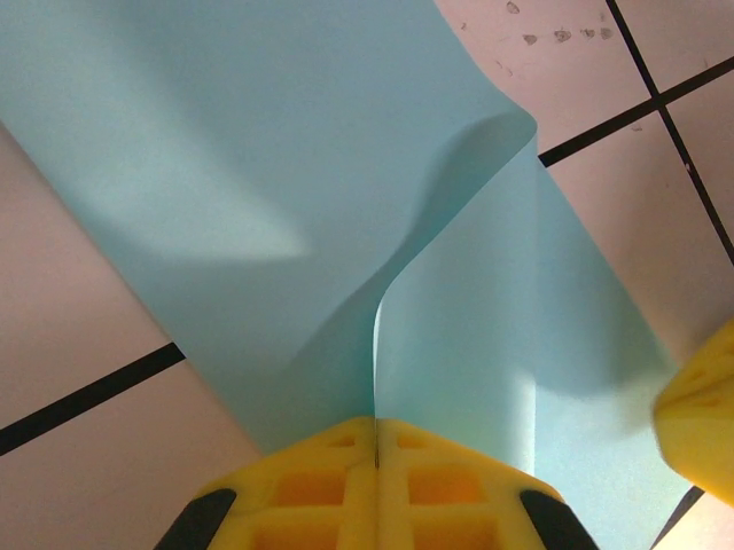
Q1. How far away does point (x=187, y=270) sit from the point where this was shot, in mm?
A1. About 88 millimeters.

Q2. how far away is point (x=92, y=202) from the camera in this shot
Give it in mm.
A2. About 84 millimeters.

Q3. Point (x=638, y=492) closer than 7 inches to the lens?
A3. Yes.

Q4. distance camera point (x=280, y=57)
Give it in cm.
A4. About 10.0 centimeters.

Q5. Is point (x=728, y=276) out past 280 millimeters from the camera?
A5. No.

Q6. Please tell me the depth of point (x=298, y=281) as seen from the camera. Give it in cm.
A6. About 9.5 centimeters.

